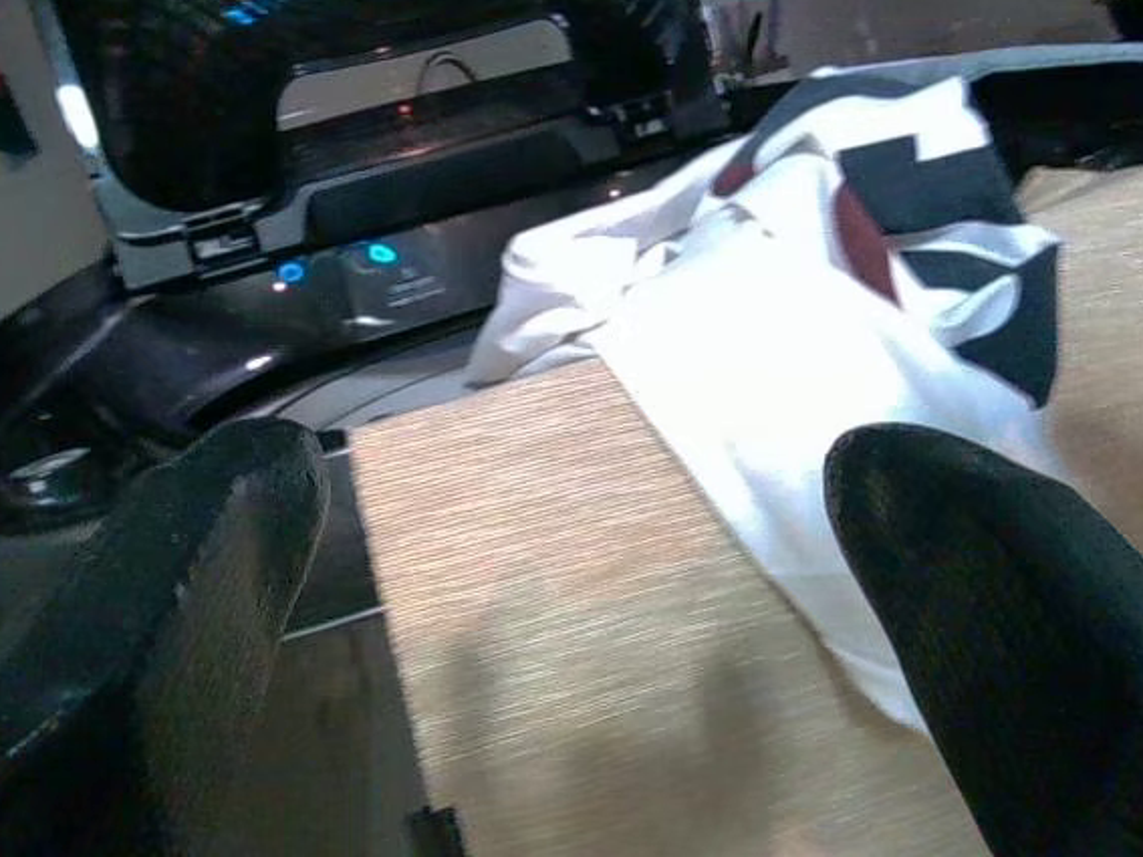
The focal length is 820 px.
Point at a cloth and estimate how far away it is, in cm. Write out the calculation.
Location: (748, 293)
Opposite edges: (707, 497), (988, 148)
Apparent size = √((988 - 707)² + (497 - 148)²) = 448 px
True size ≈ 13.5 cm
Distance from the camera = focal length · true size / apparent size = 820 · 13.5 / 448 = 24.7 cm
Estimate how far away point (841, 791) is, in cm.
28.2
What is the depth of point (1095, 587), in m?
0.062
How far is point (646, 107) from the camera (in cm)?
63.7
